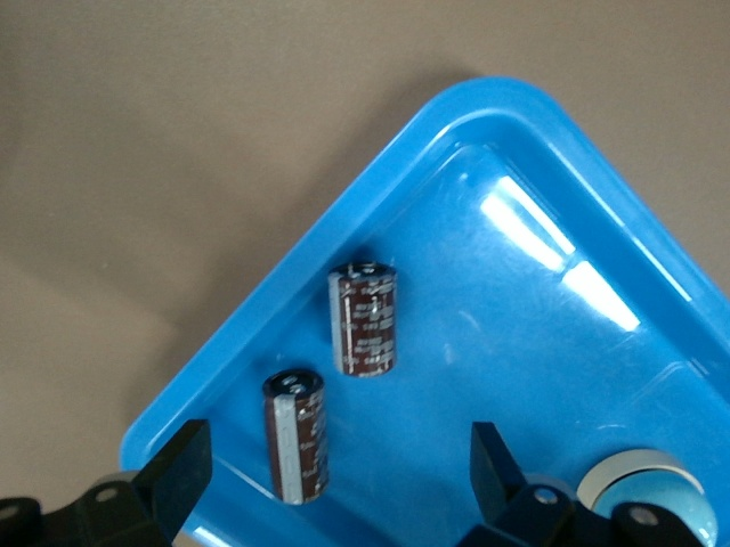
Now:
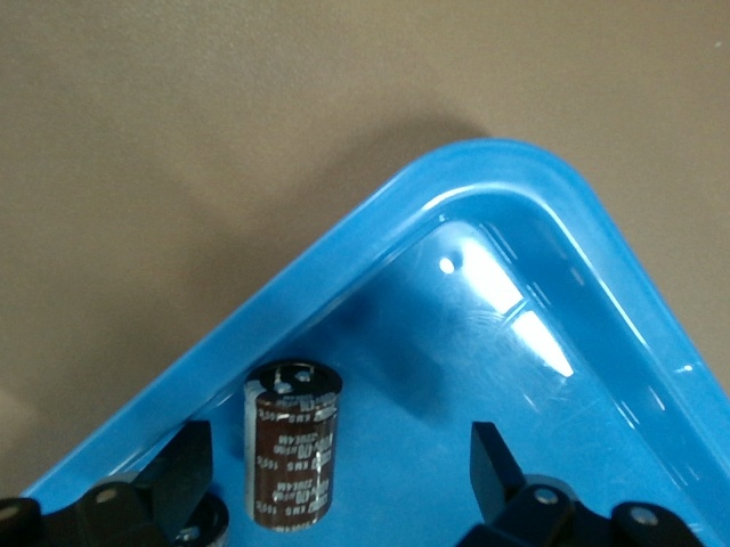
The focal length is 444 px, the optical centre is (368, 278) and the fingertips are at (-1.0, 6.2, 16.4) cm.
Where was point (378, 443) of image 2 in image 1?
[428, 323]
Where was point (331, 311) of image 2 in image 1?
[383, 223]
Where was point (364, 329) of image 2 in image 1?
[409, 235]
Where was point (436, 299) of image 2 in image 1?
[461, 207]
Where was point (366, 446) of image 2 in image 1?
[419, 326]
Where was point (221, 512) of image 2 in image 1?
[318, 377]
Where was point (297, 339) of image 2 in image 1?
[361, 245]
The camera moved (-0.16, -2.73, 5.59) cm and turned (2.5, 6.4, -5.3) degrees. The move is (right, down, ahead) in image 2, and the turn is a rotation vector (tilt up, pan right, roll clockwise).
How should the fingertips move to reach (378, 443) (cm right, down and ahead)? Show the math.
Match in image 1: (428, 323)
Lens distortion: small
Corrected for the turn = (428, 323) rotated by (-2.5, -6.4, 5.3) degrees = (373, 345)
Disparity in y = 345 - 443 = -98 px
Pixels from centre = 345 - 278 = 67 px
Depth = (focal length * move down - pixels from centre * move ahead) / disparity = (444 * (-2.73) - 67 * 5.59) / (-98) = (-1212.12 - 374.53) / (-98) = -1586.65 / (-98) = 16.2 cm
Right of the camera = (x - centre x) * depth / focal length = (378 - 368) * 16.2 / 444 = 0.4 cm
Down from the camera = (y - centre y) * depth / focal length = (443 - 278) * 16.2 / 444 = 6.0 cm
From the fingertips = (right, down, depth) - fingertips = (0.4, 6.0, 16.2) - (-1.0, 6.2, 16.4) = (1.4, -0.2, -0.2) cm
Between the fingers? yes
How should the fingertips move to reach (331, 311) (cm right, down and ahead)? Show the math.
Match in image 1: (383, 223)
Lens distortion: small
Corrected for the turn = (383, 223) rotated by (-2.5, -6.4, 5.3) degrees = (338, 242)
Disparity in y = 242 - 311 = -69 px
Pixels from centre = 242 - 278 = -36 px
Depth = (focal length * move down - pixels from centre * move ahead) / disparity = (444 * (-2.73) - (-36) * 5.59) / (-69) = (-1212.12 - (-201.24)) / (-69) = -1010.88 / (-69) = 14.7 cm
Right of the camera = (x - centre x) * depth / focal length = (331 - 368) * 14.7 / 444 = -1.2 cm
Down from the camera = (y - centre y) * depth / focal length = (311 - 278) * 14.7 / 444 = 1.1 cm
From the fingertips = (right, down, depth) - fingertips = (-1.2, 1.1, 14.7) - (-1.0, 6.2, 16.4) = (-0.2, -5.1, -1.7) cm
Between the fingers? no
